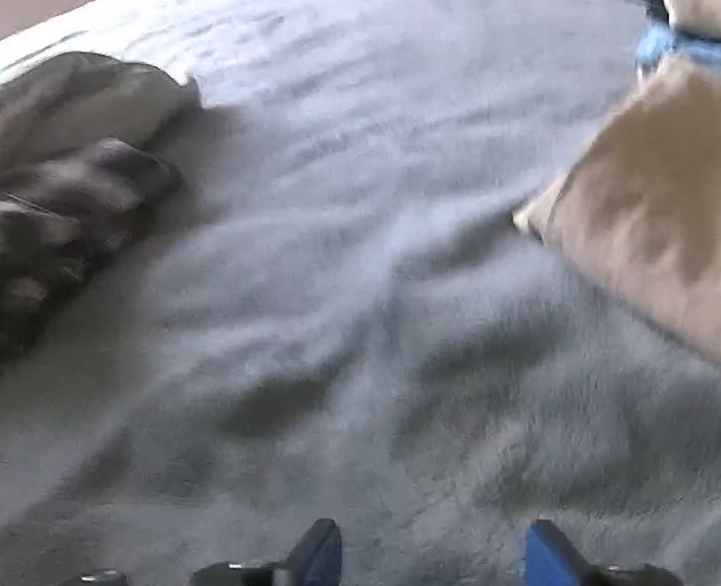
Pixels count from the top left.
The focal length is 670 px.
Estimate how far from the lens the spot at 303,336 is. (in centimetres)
29.9cm.
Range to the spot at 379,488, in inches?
9.0in.
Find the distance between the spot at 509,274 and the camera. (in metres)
0.308m.
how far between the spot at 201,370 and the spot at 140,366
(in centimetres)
3.5cm.
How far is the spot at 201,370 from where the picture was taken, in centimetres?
29.2cm.
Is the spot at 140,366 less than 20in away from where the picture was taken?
Yep.
